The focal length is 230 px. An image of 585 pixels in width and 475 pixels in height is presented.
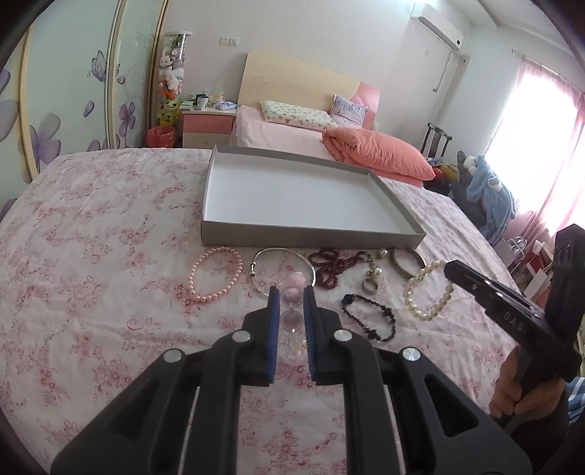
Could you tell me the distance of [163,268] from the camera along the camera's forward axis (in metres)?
0.197

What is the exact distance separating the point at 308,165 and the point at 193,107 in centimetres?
171.9

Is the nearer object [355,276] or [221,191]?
[355,276]

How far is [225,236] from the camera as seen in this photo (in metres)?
0.228

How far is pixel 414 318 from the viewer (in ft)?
0.757

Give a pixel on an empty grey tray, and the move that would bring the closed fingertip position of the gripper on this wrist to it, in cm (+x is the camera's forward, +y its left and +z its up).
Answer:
(311, 236), offset (12.4, -2.2, 3.7)

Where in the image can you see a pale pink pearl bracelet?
(216, 274)

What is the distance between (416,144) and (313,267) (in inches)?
130.73

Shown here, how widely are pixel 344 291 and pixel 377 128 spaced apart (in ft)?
8.714

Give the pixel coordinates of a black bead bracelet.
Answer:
(369,318)

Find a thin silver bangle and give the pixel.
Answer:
(283, 252)

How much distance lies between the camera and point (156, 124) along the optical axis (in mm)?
1648

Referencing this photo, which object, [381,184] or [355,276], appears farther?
[381,184]

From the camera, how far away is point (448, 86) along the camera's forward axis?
2.032m

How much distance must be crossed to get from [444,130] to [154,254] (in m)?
3.433

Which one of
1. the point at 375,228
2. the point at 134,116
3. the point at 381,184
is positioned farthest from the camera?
the point at 134,116

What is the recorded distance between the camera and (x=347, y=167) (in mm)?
438

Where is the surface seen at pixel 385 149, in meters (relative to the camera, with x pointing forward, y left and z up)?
(1.217, -0.572, 0.546)

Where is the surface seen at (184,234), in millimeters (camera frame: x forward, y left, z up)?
(235, 122, 4)

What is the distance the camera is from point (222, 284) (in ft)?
0.675

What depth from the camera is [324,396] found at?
14.9 centimetres

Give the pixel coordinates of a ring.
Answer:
(369, 285)

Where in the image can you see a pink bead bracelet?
(293, 297)
